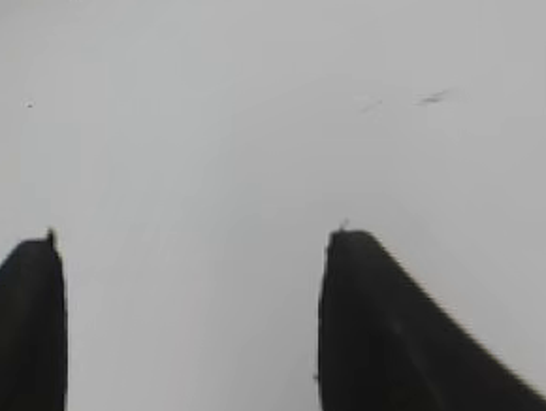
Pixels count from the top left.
Ranking the spot at 499,394 and the spot at 187,65 by distance from the camera, which comes out farther?

the spot at 187,65

Ranking the spot at 78,63 and the spot at 541,359 by distance from the camera, which comes out farther?

the spot at 78,63

Less than 10 in from the camera: is that where the spot at 524,300 is?

no

Roughly how far is the spot at 524,300 from the spot at 541,359 in the actual scene? Report lengths in inches.

0.8 in

What's the distance between the spot at 192,183 and the spot at 78,63? Report lengths in inches.

3.1 in

In three-dimensional space, how far apart are the spot at 179,202 and the spot at 187,65? Report lengths in inches.

2.6 in

the camera and the spot at 179,202 more than 8 in apart?

yes

How far away does the spot at 192,183 sit from the point where this was shot? Report lengths in inches.

14.1 in

